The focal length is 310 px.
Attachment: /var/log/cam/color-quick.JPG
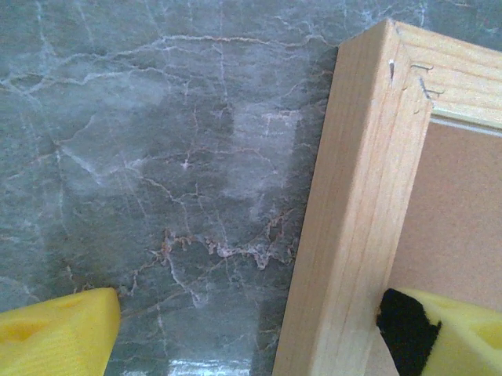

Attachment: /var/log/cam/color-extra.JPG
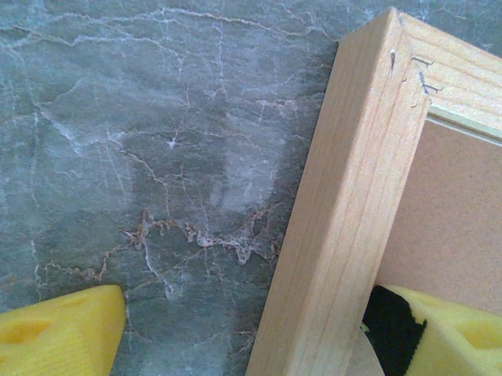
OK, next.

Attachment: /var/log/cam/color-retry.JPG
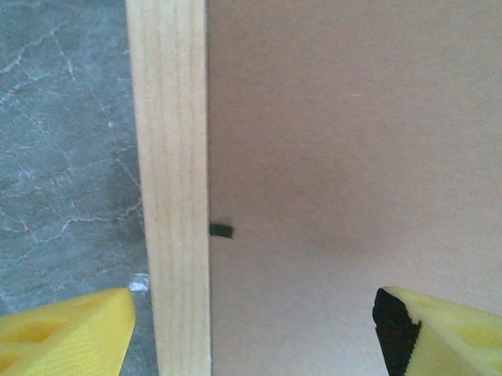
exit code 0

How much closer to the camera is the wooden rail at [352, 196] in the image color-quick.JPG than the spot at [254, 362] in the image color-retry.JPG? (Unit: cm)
5.6 cm

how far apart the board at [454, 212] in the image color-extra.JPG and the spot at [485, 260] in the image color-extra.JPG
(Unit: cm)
Approximately 2.7 cm

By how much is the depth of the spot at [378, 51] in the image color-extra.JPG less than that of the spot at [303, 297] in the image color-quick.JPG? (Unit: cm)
2.3 cm

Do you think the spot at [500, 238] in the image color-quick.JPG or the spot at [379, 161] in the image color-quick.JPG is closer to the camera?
The spot at [379, 161] in the image color-quick.JPG

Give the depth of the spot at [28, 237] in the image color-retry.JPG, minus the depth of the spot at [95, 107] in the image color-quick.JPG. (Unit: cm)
2.5 cm

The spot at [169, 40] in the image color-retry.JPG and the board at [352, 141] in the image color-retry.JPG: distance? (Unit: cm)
Approximately 6.7 cm

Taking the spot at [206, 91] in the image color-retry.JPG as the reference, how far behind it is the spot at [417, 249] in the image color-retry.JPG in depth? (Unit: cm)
Approximately 4.5 cm

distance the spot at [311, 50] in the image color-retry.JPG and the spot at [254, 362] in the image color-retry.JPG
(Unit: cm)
Approximately 12.8 cm

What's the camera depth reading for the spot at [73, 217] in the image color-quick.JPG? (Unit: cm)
Approximately 9.1 cm

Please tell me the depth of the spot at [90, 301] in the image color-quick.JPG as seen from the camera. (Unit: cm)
Approximately 8.1 cm

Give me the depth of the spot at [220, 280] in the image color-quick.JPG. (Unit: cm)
Approximately 10.4 cm

